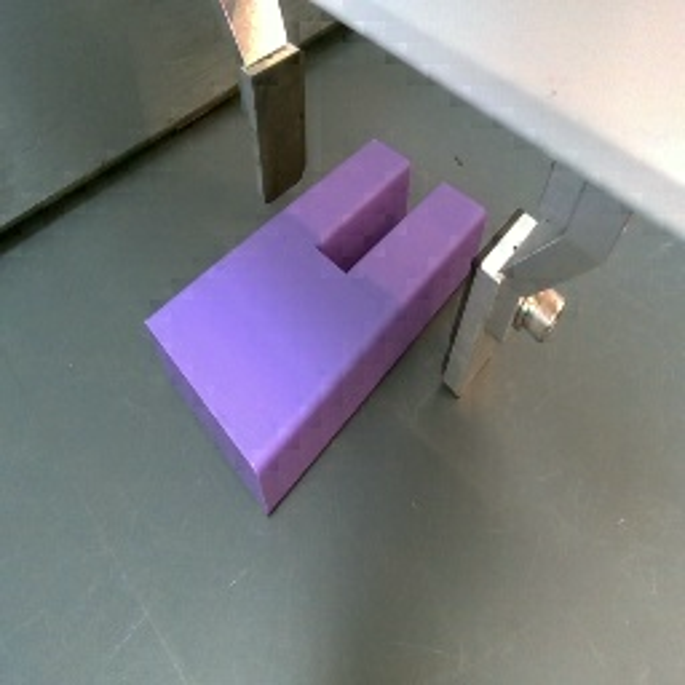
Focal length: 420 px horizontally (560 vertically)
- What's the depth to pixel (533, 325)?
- Approx. 4.4 inches.
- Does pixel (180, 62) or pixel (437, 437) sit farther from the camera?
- Pixel (180, 62).
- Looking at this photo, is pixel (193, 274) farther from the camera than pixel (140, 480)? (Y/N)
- Y.
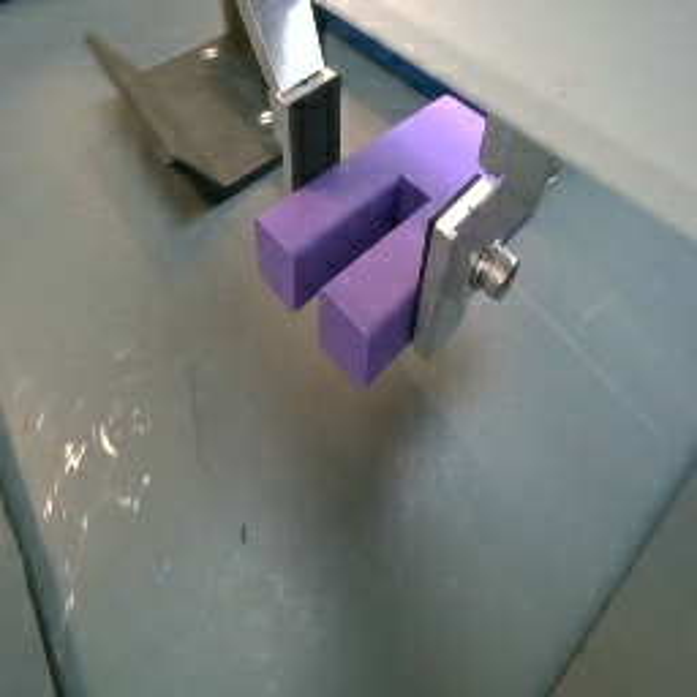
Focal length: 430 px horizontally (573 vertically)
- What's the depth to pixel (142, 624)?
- Approx. 6.5 inches.
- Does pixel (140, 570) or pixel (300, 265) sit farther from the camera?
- Pixel (140, 570).
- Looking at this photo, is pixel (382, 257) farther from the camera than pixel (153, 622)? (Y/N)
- N.
